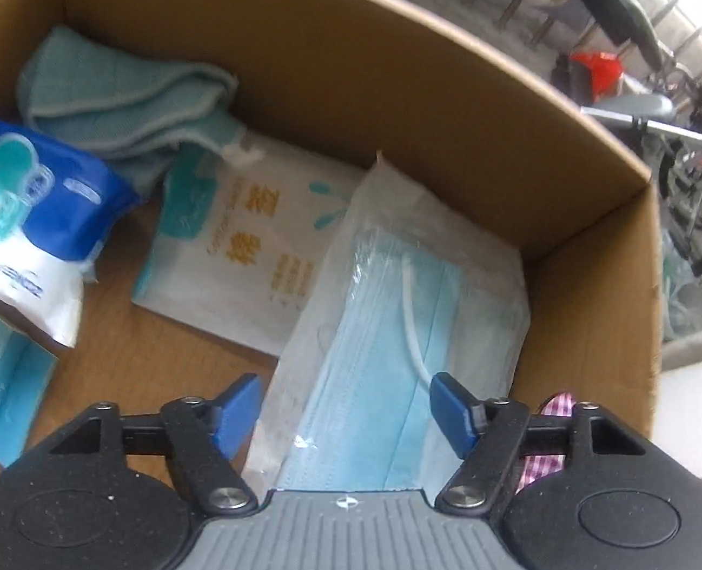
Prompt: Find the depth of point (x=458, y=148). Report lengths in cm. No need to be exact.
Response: 19 centimeters

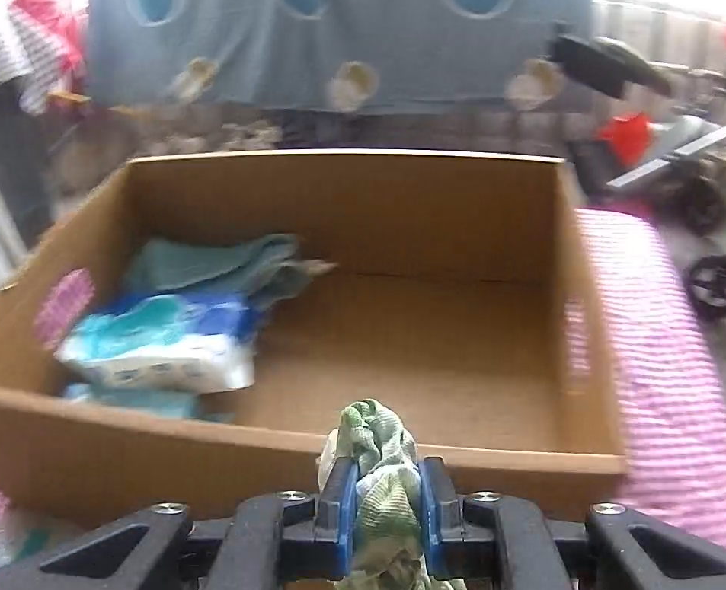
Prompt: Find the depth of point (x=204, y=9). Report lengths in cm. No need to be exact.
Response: 168 centimeters

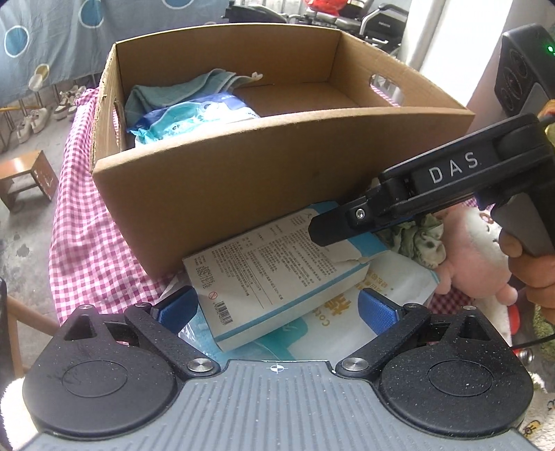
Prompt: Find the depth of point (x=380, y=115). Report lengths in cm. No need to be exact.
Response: 16 centimeters

